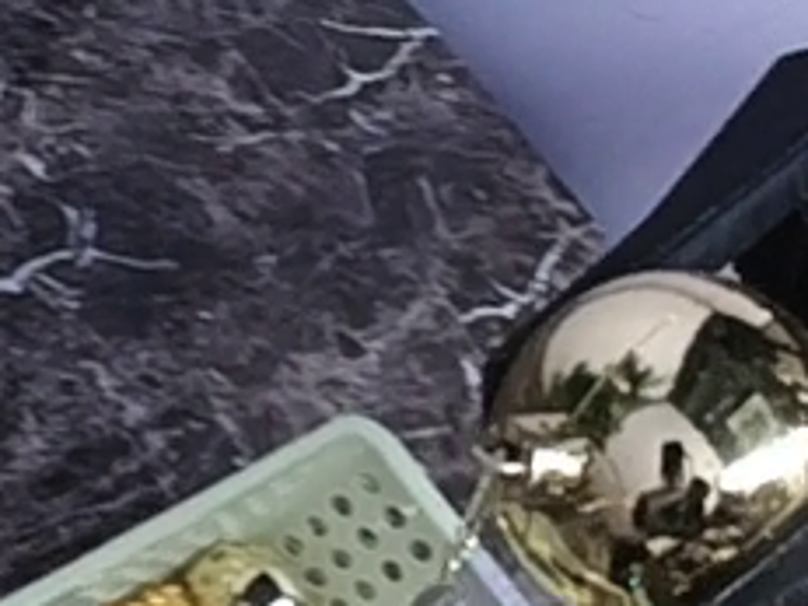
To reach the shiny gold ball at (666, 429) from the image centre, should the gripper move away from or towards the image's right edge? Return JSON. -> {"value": "towards"}
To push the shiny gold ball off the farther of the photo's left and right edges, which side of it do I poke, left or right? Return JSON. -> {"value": "right"}
